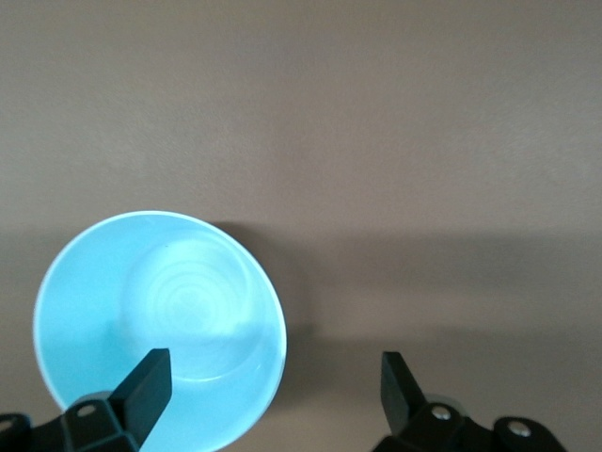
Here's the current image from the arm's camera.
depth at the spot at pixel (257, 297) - 20 cm
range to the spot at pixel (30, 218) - 21 cm
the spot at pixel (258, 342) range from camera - 20 cm
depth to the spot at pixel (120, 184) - 21 cm
